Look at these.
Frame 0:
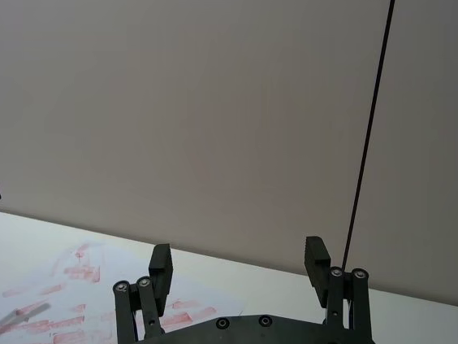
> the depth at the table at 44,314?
385 mm or so.
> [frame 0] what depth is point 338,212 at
Depth: 403 mm.
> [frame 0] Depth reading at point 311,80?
Maybe 348 mm.
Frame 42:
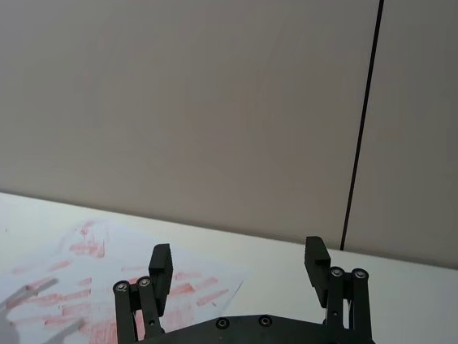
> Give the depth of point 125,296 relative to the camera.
143 mm or so.
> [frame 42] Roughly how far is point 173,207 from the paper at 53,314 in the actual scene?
My estimate is 213 mm.
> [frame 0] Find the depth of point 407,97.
About 324 mm from the camera.
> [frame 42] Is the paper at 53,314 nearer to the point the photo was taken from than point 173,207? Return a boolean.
True
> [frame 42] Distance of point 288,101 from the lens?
Estimated at 371 mm.
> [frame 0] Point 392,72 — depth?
319 mm, roughly.
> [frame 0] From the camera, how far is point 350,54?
Somewhere near 325 mm.
